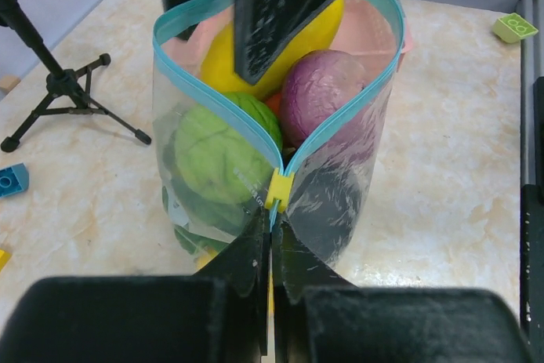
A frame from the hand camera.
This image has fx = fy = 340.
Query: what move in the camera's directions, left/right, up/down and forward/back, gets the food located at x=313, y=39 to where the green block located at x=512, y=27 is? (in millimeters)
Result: Right: 330mm, then up: 132mm, then forward: 280mm
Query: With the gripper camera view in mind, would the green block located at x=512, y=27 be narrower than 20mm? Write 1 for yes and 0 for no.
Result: 0
